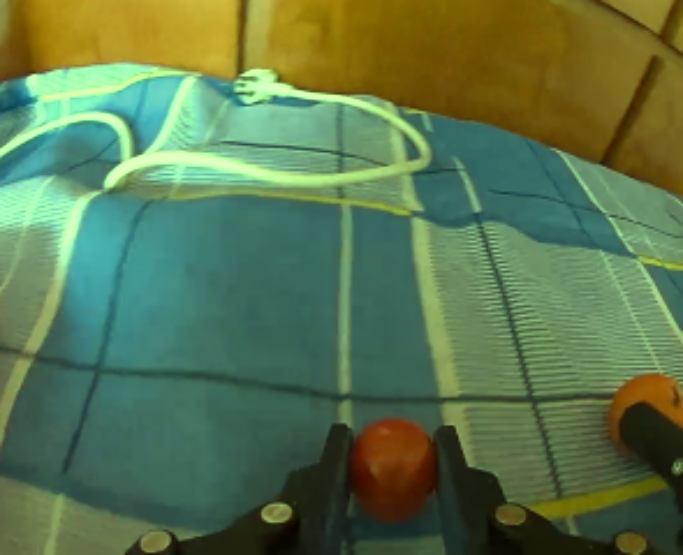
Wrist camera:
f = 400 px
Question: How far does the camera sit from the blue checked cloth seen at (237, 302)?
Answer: ~15.7 cm

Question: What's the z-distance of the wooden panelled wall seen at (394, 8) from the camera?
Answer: ~27.9 cm

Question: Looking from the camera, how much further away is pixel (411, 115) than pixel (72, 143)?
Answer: ~7.1 cm

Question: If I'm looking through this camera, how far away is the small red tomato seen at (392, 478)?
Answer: ~9.6 cm

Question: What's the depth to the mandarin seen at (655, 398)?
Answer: ~11.4 cm

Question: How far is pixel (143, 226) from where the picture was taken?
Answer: ~17.0 cm

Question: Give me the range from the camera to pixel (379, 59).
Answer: ~31.1 cm

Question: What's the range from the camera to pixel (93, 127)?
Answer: ~25.9 cm

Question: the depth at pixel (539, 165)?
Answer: ~29.2 cm

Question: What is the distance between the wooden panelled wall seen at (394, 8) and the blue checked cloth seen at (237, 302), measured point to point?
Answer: ~27.7 cm

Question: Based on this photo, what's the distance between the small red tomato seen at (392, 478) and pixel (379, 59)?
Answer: ~32.6 cm

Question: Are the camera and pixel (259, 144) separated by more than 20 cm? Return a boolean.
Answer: true

